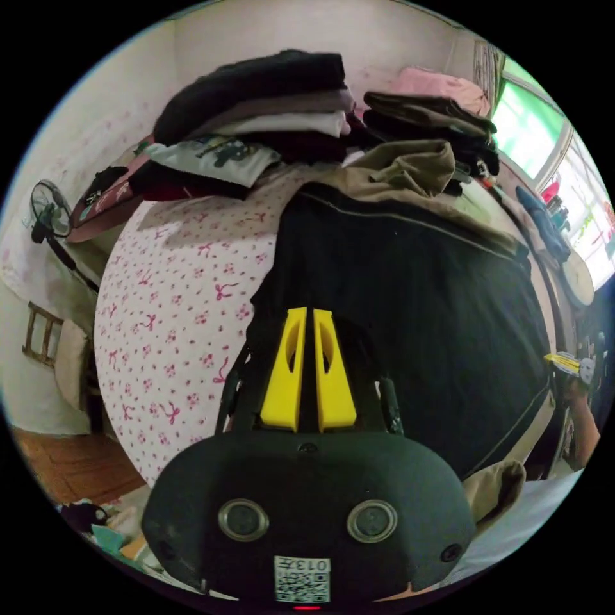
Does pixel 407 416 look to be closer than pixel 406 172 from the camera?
Yes

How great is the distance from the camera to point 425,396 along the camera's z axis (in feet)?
0.580

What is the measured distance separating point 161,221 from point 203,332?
0.295m

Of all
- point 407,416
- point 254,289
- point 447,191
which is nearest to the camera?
point 407,416

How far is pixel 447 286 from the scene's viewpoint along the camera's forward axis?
0.231m

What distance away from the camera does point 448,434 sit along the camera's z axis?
159 mm

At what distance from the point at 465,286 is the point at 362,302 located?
0.662 feet

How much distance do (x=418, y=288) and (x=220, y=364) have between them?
27.4 cm

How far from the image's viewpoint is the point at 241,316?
0.212 meters

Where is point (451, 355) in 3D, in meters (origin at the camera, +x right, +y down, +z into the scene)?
(0.189, 0.058, 0.195)

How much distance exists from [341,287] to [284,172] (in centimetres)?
32.2

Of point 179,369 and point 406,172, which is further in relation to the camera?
point 406,172

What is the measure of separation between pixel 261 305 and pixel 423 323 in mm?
203

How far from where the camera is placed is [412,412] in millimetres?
171

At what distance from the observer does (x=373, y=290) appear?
220mm

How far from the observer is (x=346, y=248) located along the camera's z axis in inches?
9.48

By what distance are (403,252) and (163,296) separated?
0.370 metres

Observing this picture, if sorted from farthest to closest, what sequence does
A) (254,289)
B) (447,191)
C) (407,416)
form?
(447,191) → (254,289) → (407,416)

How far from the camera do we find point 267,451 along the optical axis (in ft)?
0.149

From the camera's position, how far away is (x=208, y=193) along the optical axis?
0.912 feet

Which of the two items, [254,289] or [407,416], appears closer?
[407,416]

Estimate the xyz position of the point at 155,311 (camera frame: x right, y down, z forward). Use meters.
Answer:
(-0.230, -0.001, 0.207)

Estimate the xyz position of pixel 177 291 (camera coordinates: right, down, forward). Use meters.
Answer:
(-0.195, -0.029, 0.220)
